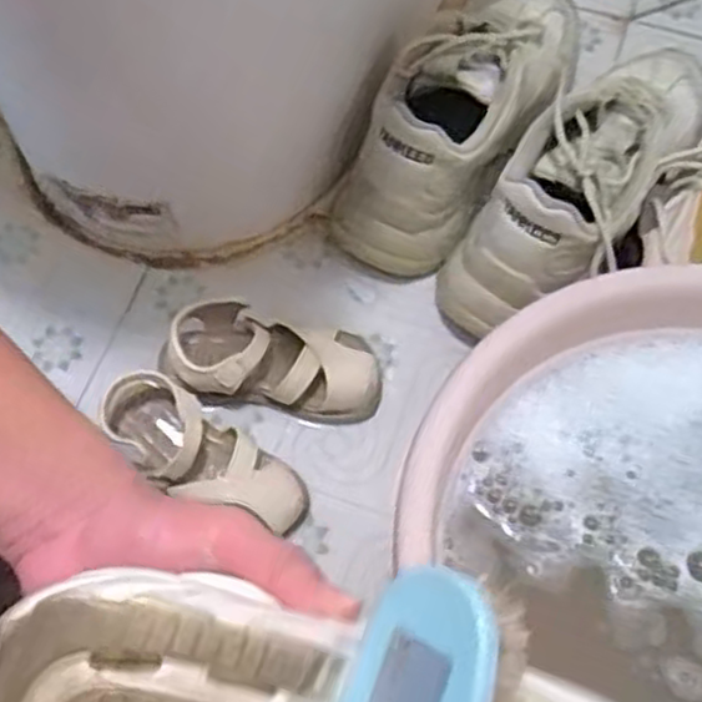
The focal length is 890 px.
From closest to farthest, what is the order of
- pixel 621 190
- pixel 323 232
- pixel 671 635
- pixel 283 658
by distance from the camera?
pixel 283 658 < pixel 671 635 < pixel 621 190 < pixel 323 232

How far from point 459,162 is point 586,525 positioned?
272 mm

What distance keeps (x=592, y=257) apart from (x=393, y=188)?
14.5 cm

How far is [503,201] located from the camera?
2.006 feet

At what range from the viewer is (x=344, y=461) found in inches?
24.58

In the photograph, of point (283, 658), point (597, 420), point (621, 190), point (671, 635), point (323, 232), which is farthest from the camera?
point (323, 232)

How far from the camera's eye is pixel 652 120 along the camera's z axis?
2.267ft

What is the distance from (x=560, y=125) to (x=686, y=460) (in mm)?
253

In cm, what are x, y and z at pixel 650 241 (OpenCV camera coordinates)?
(20.5, -7.5, 63.9)

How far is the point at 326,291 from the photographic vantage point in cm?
69.4

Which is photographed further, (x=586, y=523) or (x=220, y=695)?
(x=586, y=523)

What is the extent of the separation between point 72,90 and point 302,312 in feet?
0.747

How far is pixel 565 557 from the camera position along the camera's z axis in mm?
498

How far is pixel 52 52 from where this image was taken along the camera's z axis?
0.585 m

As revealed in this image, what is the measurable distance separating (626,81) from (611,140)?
6.0 cm

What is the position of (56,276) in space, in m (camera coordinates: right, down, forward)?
(-0.232, -0.059, 0.687)

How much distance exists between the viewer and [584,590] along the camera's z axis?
49.0 centimetres

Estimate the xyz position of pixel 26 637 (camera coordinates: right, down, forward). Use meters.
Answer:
(-0.099, 0.088, 0.259)

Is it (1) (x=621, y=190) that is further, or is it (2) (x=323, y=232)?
(2) (x=323, y=232)

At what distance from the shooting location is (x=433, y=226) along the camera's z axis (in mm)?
671

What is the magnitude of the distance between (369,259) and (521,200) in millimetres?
129

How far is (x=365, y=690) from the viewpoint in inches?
10.97

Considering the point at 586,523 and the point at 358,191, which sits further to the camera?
the point at 358,191
